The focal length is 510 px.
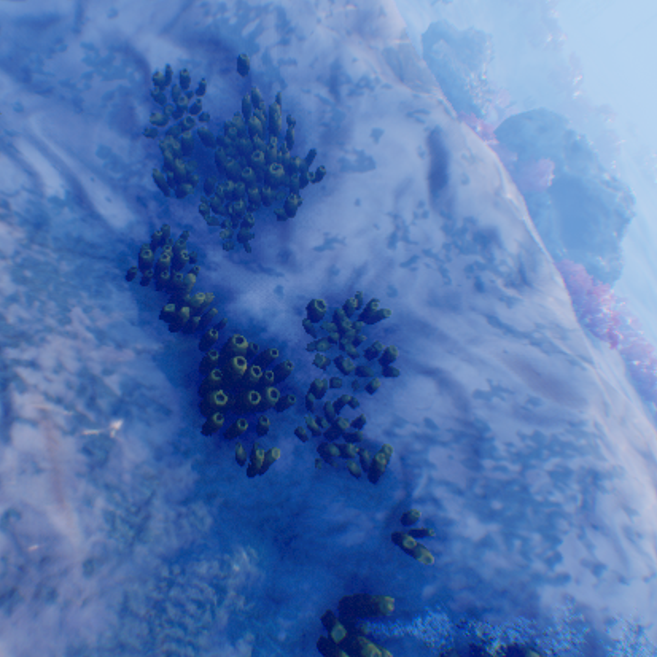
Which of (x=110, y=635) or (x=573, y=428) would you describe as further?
(x=573, y=428)

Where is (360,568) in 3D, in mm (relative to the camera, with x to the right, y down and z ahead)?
(289, 2515, 5583)

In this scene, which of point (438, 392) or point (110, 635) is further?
point (438, 392)

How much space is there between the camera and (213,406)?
5424 mm

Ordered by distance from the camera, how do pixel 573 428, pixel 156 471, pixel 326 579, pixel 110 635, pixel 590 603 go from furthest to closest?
1. pixel 573 428
2. pixel 590 603
3. pixel 326 579
4. pixel 156 471
5. pixel 110 635

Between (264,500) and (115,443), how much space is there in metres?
1.71

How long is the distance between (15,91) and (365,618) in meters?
7.91

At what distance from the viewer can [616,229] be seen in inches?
650

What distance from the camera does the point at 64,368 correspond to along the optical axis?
4.90 metres

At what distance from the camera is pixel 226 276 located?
22.4ft

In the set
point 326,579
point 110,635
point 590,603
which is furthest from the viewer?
point 590,603

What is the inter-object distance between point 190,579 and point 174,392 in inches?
75.2

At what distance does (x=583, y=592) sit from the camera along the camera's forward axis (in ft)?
19.0

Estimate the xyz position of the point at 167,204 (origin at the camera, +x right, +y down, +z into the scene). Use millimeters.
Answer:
(-2312, -1777, 6938)

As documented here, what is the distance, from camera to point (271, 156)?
6732mm

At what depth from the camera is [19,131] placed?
620 cm

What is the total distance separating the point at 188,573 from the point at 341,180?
5.27 metres

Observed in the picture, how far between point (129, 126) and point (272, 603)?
6327 mm

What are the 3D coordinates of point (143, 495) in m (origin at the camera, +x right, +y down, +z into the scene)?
(-1.79, 1.60, 4.76)

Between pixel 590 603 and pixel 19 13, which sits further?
pixel 19 13

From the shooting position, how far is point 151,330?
19.4ft

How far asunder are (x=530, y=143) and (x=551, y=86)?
1347 cm

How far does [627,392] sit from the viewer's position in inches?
482
